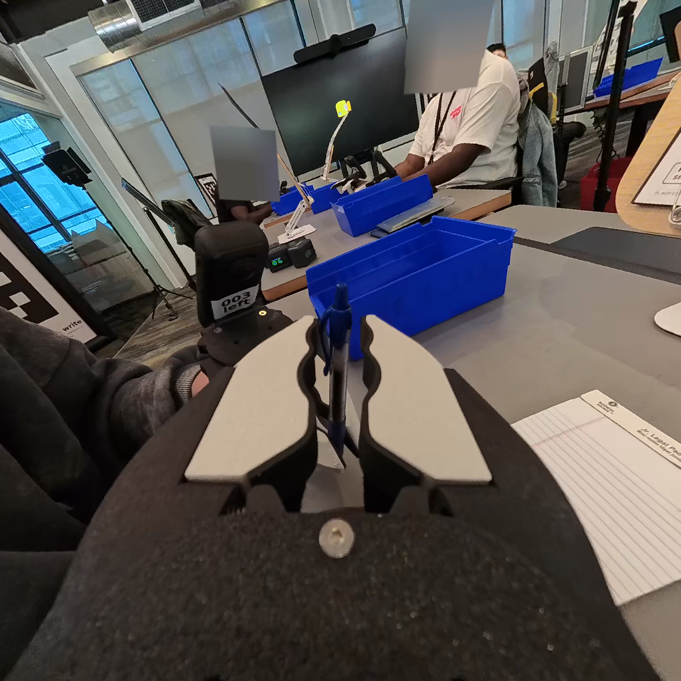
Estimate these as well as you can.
The point at (543, 109) and the white sticker at pixel (234, 305) are 150.9 centimeters apart.
The nearer to the camera, of the point at (171, 55) and the white sticker at pixel (234, 305), is the white sticker at pixel (234, 305).
Checking the point at (311, 146) against the point at (666, 195), the farther from the camera turns out to be the point at (311, 146).
Measured from the camera, the point at (543, 109) is 110.7 centimeters away.
Straight-line distance, the point at (311, 146) to the point at (666, 195): 391.1 centimeters.
Measured from the camera, the point at (533, 46) is 434.9 centimeters away.
The camera is separated from the point at (665, 546) by 17.9 centimeters.
